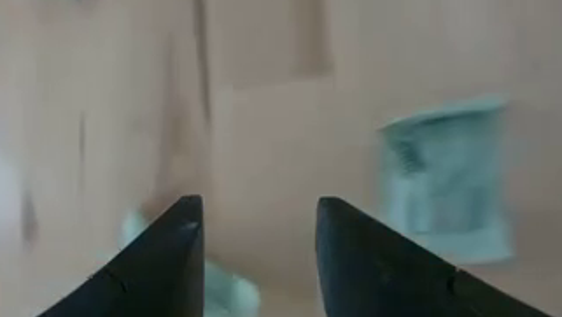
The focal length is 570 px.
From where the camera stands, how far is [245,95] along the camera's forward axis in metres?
0.191

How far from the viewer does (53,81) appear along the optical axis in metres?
0.218

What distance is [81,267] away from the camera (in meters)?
0.212

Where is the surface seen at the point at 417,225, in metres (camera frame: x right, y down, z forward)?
(0.038, 0.019, 0.169)

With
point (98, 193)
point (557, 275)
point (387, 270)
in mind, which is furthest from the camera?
point (98, 193)

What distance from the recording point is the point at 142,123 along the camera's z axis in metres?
0.204

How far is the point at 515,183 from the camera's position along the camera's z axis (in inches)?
6.49

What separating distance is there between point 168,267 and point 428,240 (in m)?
0.109

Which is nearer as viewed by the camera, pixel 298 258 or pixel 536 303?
pixel 536 303

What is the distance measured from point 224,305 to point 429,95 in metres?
0.089

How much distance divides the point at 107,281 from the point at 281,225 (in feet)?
0.388

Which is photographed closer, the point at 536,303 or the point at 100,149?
the point at 536,303

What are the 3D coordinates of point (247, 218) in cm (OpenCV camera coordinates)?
(-1.2, 2.0, 19.0)

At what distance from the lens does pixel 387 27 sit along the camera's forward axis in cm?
17.7

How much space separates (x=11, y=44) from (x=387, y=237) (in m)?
0.199

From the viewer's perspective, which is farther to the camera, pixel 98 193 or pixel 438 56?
pixel 98 193

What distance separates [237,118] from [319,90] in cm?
3.0

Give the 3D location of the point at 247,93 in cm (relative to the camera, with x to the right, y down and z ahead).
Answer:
(-1.2, -2.2, 19.1)

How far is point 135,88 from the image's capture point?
0.675ft

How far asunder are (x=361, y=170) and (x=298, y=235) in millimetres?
29

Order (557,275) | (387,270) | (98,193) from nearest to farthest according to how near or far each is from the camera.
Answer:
(387,270) → (557,275) → (98,193)

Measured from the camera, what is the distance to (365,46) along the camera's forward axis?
0.587ft

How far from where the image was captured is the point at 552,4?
6.41 inches
